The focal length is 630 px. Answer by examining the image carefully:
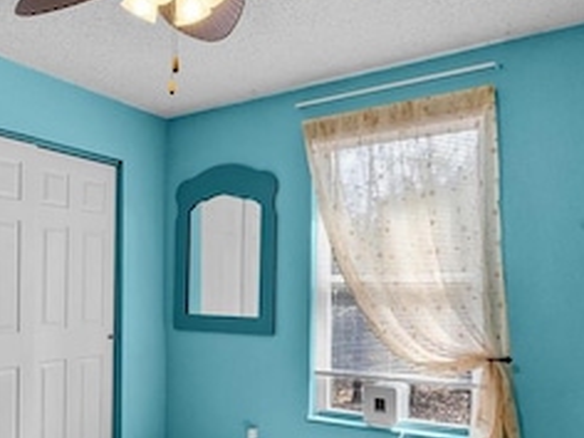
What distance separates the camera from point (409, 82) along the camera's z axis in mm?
3722

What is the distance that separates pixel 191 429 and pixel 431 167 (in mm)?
2196

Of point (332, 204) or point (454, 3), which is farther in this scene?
point (332, 204)

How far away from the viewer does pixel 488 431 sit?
3288 millimetres

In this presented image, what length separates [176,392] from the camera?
4.24 metres

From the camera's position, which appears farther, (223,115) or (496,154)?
(223,115)

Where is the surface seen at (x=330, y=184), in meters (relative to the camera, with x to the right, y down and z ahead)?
(0.17, -0.18, 3.83)

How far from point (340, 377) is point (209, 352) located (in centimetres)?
87

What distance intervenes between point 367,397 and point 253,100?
193 centimetres

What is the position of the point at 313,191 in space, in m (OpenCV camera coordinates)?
(0.07, -0.14, 3.95)

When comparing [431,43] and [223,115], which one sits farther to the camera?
[223,115]

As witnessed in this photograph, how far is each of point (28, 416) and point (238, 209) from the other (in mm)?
1860

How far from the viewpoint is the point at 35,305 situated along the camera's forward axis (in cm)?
331

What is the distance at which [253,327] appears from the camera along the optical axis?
13.2ft

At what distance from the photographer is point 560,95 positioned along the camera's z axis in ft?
11.5

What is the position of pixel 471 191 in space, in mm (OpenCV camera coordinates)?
(819, -107, 3554)

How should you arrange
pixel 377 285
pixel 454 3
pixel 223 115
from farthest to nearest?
1. pixel 223 115
2. pixel 377 285
3. pixel 454 3

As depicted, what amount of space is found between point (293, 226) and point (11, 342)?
71.7 inches

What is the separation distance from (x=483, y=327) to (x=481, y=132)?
97 centimetres

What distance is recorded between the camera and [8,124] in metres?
3.14

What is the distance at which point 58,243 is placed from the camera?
3508mm

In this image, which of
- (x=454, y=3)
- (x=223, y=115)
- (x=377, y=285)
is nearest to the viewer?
(x=454, y=3)

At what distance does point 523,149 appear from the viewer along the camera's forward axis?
3530 mm
